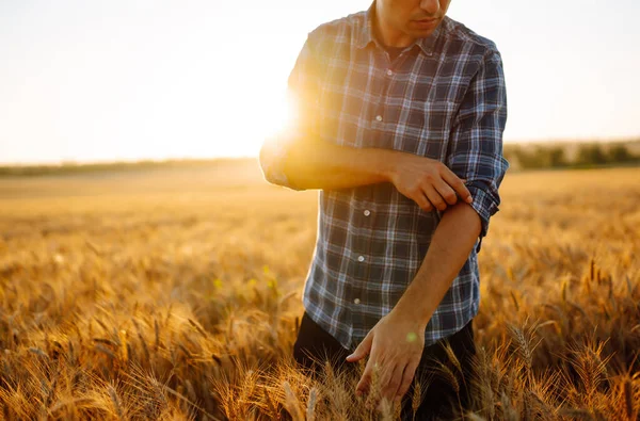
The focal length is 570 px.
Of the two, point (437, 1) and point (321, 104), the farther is point (321, 104).
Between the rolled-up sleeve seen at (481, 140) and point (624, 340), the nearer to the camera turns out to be the rolled-up sleeve seen at (481, 140).
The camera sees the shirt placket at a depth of 4.6 ft.
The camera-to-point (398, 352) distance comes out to 3.6 ft.
